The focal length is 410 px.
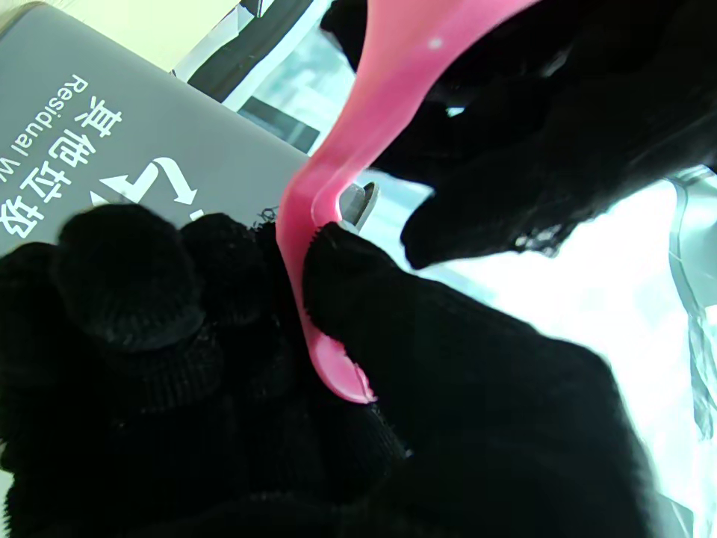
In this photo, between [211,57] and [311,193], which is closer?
[311,193]

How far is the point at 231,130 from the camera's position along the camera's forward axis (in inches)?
10.17

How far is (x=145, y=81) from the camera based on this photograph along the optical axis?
241 mm

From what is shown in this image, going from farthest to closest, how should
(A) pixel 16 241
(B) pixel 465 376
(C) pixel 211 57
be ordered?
1. (C) pixel 211 57
2. (A) pixel 16 241
3. (B) pixel 465 376

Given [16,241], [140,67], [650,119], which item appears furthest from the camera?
[140,67]

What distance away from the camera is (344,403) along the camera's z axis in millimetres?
107

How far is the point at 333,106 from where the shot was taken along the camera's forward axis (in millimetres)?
706

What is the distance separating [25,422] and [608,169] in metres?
0.134

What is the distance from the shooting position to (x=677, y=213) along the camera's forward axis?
3.437 ft

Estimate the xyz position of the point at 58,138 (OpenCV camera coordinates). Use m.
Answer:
(-0.171, -0.075, 0.214)

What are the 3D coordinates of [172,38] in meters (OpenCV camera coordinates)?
(-0.204, -0.253, 0.427)

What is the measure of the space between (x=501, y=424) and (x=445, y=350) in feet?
0.046

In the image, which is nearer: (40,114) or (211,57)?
(40,114)

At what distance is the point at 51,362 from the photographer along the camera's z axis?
7.0 centimetres

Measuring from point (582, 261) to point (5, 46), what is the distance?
2.852 feet

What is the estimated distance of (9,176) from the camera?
7.91 inches

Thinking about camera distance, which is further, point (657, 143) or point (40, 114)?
point (40, 114)

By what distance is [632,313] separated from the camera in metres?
0.813

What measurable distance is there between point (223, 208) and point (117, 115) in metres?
0.084

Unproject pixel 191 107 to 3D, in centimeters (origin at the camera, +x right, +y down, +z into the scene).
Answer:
(-10.7, -10.3, 25.0)

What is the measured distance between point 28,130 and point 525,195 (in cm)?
25.7

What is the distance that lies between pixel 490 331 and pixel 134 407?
69mm

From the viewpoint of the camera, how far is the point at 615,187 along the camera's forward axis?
0.098m
